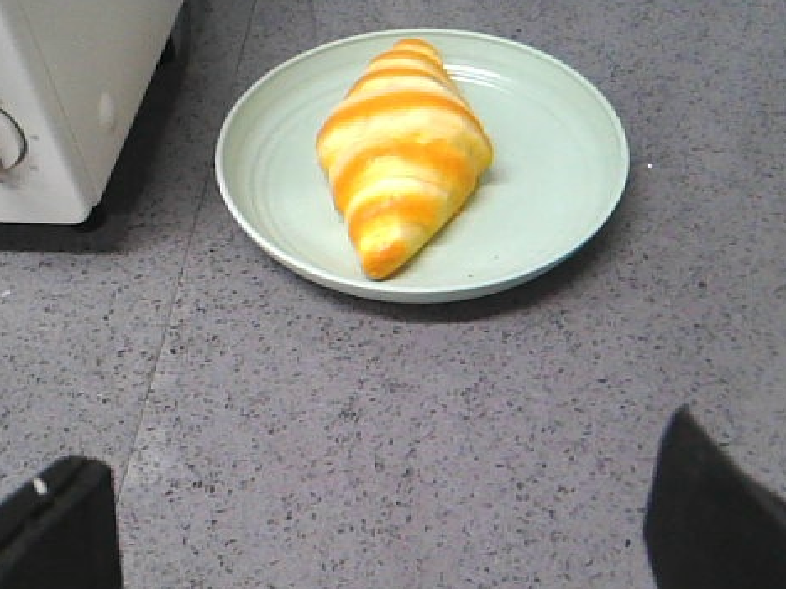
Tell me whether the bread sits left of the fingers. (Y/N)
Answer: N
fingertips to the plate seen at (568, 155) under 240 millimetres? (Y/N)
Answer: N
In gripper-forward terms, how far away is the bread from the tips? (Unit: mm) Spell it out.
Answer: Two hundred sixty-eight millimetres
